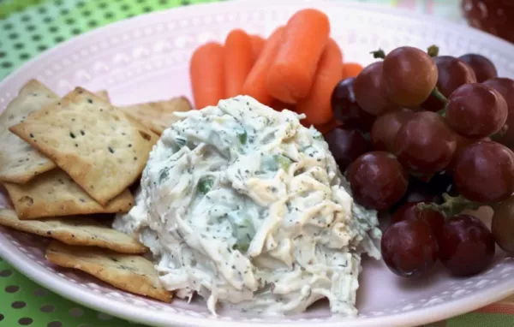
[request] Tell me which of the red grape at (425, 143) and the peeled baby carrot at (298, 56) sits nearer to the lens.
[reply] red grape
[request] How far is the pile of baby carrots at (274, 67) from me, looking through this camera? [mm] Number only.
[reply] 390
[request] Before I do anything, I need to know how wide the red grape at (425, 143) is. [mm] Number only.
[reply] 21
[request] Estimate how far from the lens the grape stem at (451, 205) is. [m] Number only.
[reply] 0.326
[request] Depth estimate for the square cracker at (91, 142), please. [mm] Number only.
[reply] 359
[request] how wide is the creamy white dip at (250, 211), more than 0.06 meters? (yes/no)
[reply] Yes.
